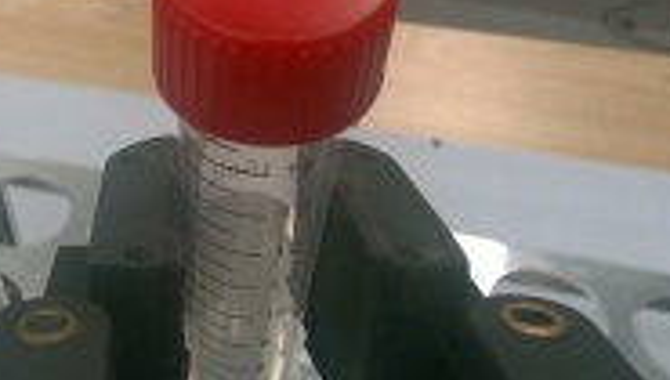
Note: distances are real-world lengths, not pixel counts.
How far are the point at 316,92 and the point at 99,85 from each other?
276mm

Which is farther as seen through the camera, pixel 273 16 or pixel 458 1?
pixel 458 1

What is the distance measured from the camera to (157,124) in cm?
26.9

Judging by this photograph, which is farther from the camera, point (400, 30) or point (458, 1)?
point (458, 1)

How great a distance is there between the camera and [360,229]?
3.21 inches

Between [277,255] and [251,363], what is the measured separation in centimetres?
1.9

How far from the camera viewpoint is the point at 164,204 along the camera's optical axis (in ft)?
0.272

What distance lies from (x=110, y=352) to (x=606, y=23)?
1773 mm

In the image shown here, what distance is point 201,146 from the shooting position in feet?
0.211

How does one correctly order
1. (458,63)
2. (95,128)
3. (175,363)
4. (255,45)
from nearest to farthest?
(255,45) < (175,363) < (95,128) < (458,63)

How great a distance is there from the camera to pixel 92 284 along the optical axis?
7.3 cm

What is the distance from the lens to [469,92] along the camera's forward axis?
33.7 cm

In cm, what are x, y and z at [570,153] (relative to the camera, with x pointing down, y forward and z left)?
(-1.3, 31.6, -8.5)

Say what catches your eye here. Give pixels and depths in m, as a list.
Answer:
- red screw cap [266, 106]: 0.057 m

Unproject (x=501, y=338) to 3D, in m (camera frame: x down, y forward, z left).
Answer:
(0.013, 0.073, -0.014)

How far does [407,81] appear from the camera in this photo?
0.338m

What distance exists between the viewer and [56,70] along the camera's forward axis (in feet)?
1.037

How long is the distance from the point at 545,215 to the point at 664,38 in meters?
1.561
